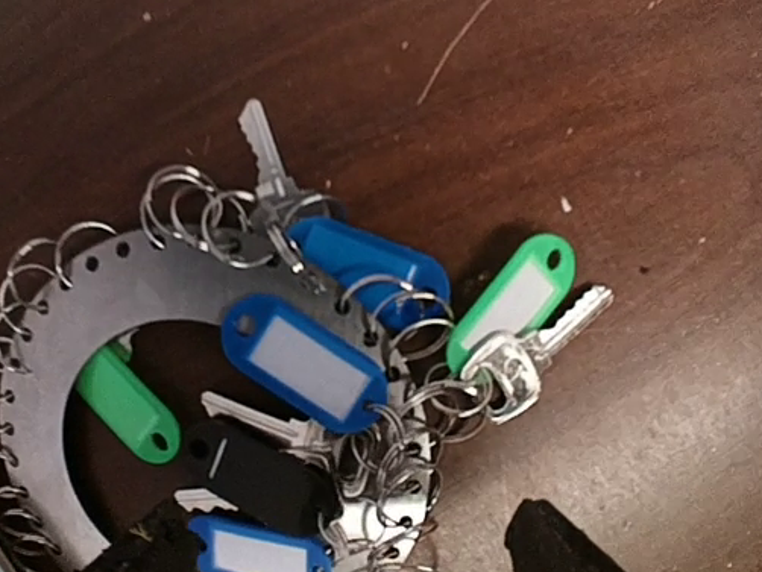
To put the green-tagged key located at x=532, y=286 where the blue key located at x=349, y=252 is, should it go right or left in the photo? left
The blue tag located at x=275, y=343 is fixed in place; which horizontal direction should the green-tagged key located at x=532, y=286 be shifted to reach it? left
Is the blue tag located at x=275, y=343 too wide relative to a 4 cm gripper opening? no
